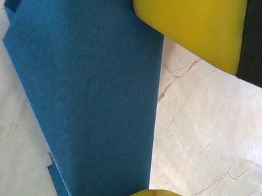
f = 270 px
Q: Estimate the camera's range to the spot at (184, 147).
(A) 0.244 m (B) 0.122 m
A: (B) 0.122 m
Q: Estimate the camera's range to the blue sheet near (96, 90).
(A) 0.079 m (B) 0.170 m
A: (A) 0.079 m
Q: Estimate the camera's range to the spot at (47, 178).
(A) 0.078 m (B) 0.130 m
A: (A) 0.078 m
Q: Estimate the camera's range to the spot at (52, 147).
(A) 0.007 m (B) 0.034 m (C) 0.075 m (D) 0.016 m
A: (C) 0.075 m
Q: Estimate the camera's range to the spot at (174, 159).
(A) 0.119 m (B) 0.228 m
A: (A) 0.119 m
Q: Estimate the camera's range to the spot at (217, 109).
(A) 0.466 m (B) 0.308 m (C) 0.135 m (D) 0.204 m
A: (C) 0.135 m
